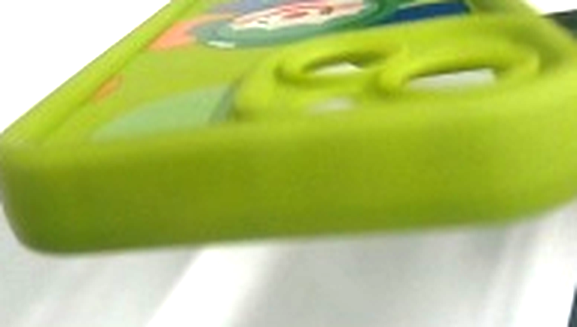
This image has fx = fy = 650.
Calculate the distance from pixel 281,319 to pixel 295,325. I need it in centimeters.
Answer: 0.5 cm.
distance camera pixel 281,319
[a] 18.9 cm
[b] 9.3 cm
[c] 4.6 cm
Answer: a
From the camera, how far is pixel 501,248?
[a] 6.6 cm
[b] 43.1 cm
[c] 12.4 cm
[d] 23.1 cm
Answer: d
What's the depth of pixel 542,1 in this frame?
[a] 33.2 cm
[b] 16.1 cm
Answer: a
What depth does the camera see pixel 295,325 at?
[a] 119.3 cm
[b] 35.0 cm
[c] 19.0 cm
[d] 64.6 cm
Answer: c
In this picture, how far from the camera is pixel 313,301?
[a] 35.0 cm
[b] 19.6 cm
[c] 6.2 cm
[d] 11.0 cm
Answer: b
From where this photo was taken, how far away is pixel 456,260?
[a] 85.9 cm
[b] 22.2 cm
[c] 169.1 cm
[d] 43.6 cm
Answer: b
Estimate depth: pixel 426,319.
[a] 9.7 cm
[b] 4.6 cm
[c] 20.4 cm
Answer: c
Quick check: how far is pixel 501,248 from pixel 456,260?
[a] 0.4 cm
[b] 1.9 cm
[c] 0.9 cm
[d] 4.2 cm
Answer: b
